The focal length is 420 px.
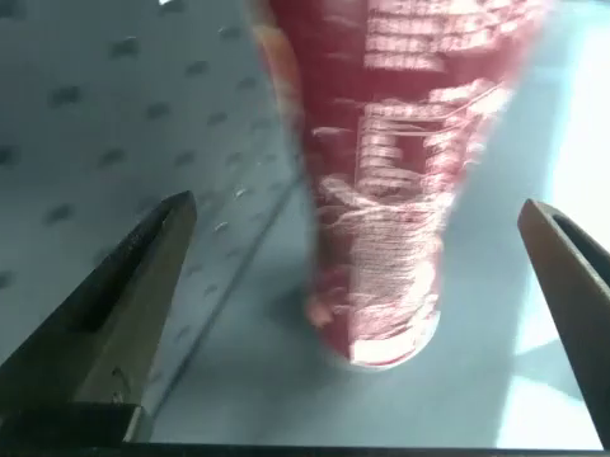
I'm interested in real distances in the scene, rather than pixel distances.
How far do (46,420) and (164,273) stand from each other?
46 millimetres

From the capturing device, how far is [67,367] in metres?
0.072

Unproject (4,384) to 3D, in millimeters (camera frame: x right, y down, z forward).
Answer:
(-49, 25, 69)

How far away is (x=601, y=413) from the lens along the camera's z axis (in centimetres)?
8.5

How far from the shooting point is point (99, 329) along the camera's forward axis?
8.0 cm

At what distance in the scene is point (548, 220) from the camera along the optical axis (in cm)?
10.8

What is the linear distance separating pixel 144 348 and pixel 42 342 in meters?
0.022

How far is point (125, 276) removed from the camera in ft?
0.312

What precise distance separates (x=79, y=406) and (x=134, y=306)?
25 mm

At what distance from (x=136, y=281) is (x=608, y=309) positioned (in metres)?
0.100

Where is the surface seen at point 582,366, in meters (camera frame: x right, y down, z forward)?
(0.064, 0.032, 0.092)

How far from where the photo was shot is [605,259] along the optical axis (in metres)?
0.093

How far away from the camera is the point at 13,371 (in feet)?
0.233

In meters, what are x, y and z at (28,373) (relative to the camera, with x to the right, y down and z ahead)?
(-0.046, 0.024, 0.070)

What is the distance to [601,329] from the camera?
0.279 feet

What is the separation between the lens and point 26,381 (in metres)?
0.069
